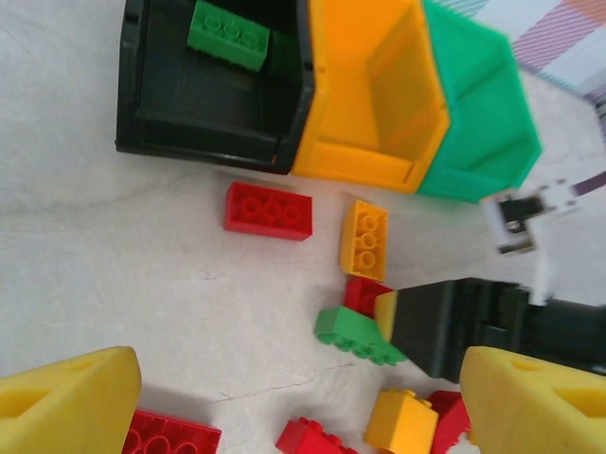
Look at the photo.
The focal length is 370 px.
- fingertips to the orange bin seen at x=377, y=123: right by 8.0 cm, then up by 0.3 cm, then forward by 31.4 cm
- Image vertical correction to aim the jaws at the black container seen at x=190, y=104: up
- forward gap from the jaw tips along the tool axis to the green lego seen at x=342, y=326: 13.4 cm
- jaw tip to the red lego seen at x=258, y=210 distance: 18.5 cm
- fingertip-to-black container seen at x=190, y=104 lateral offset: left by 8.5 cm
